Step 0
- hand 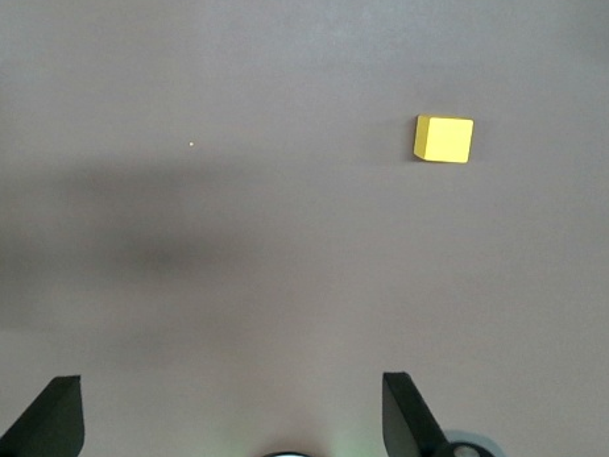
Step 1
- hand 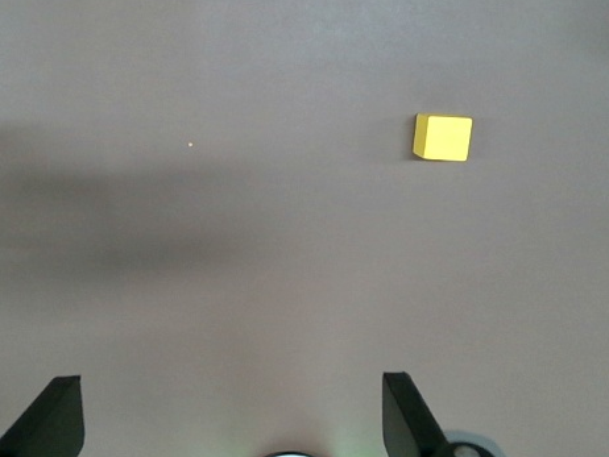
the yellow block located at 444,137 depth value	58.2 cm
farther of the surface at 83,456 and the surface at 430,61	The surface at 83,456
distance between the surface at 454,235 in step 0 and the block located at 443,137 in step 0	14.2 cm
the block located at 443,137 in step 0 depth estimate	58.2 cm
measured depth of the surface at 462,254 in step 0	67.3 cm
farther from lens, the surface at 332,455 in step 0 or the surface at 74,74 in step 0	The surface at 332,455 in step 0
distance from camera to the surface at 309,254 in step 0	66.1 cm
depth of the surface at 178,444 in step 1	73.4 cm
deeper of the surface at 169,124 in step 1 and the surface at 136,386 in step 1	The surface at 136,386 in step 1
